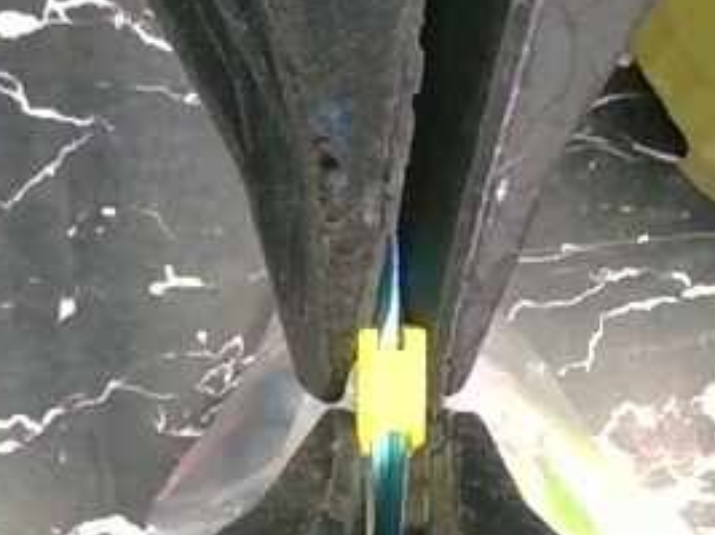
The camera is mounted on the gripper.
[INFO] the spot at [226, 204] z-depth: 389 millimeters.
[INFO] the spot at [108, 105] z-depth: 390 millimeters.
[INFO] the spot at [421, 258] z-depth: 131 millimeters.
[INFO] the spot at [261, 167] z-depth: 130 millimeters.
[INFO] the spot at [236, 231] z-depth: 387 millimeters.
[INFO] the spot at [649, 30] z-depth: 376 millimeters.
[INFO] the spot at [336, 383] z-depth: 135 millimeters.
